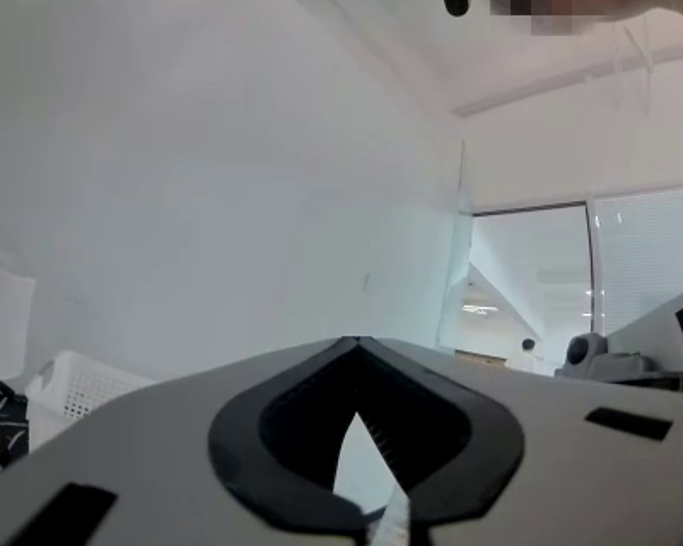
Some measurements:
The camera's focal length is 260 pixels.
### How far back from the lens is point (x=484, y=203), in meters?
1.87

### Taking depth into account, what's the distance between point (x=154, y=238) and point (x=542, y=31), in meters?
2.71

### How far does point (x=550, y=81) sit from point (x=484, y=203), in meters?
1.28

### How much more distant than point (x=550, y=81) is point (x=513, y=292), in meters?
1.85

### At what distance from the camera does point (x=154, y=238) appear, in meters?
0.68

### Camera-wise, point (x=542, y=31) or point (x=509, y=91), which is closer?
point (x=542, y=31)

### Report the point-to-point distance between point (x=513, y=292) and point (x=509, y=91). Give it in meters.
2.63

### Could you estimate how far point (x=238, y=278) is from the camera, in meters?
0.86

